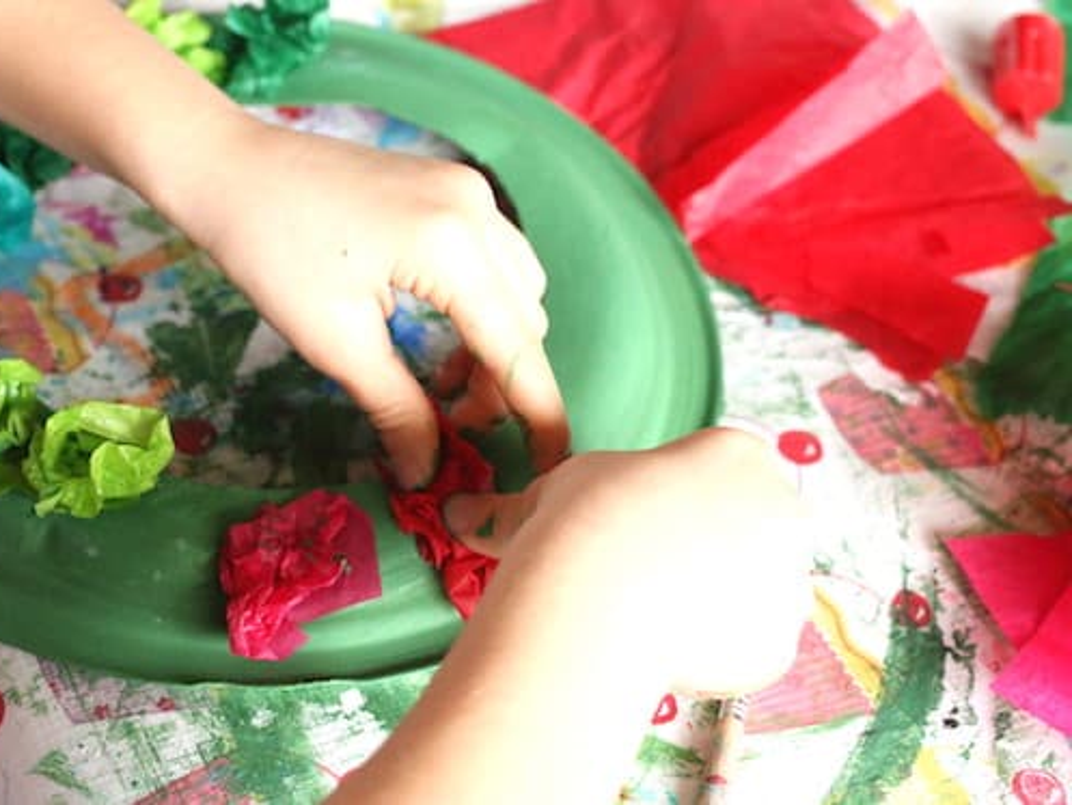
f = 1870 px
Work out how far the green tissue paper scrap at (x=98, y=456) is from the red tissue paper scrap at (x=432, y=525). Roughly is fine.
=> ~9 cm
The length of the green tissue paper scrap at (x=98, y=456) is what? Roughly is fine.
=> ~4 cm
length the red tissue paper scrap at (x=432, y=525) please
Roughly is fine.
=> ~5 cm
